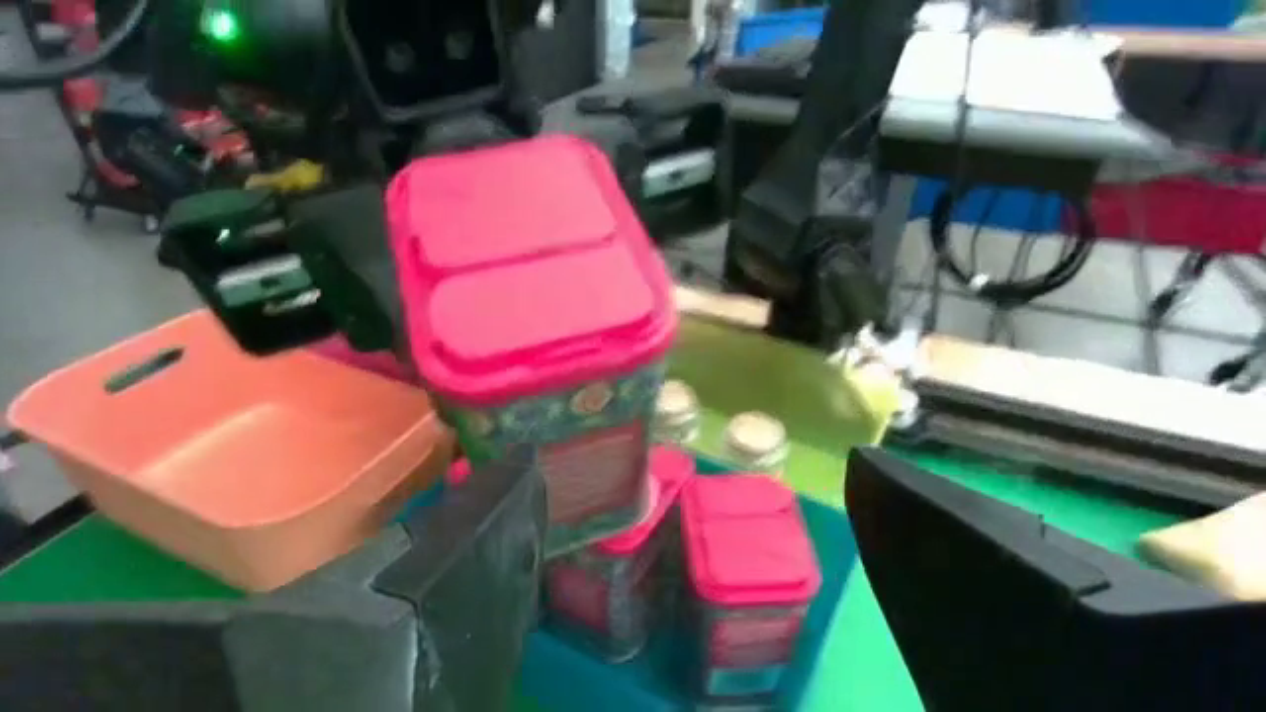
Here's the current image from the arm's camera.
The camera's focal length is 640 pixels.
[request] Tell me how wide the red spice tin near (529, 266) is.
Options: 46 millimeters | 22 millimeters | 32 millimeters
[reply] 46 millimeters
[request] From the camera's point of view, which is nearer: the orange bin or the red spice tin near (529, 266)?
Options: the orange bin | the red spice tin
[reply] the red spice tin
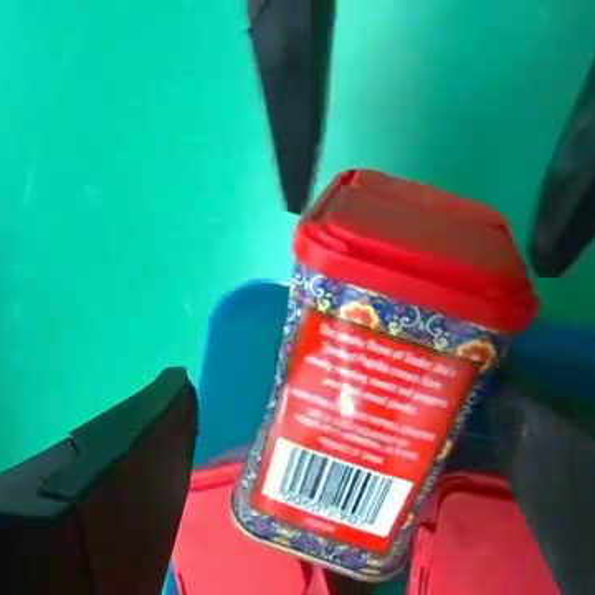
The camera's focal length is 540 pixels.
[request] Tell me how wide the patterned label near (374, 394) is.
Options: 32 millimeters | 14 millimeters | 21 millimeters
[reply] 32 millimeters
